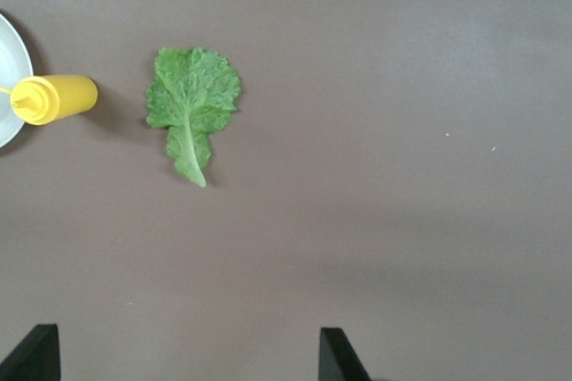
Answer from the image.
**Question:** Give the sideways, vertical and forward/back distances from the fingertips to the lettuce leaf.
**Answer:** From the current fingertip position, the lettuce leaf is reached by moving 22 millimetres left, 117 millimetres up and 408 millimetres forward.

